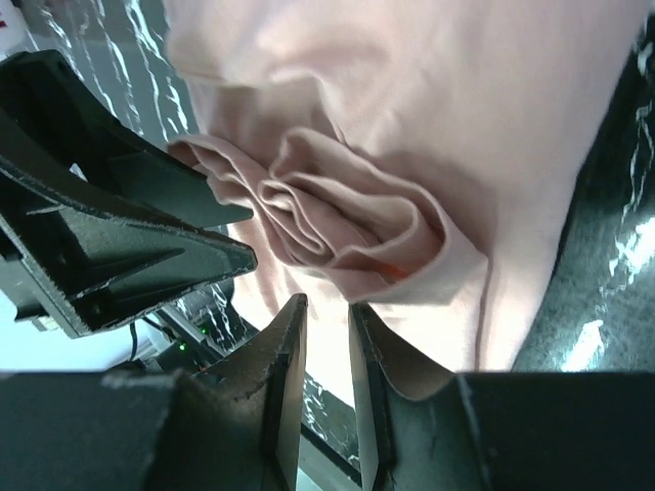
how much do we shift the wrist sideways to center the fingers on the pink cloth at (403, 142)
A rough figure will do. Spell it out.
One inch right

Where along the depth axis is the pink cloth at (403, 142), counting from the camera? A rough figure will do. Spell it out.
Five inches

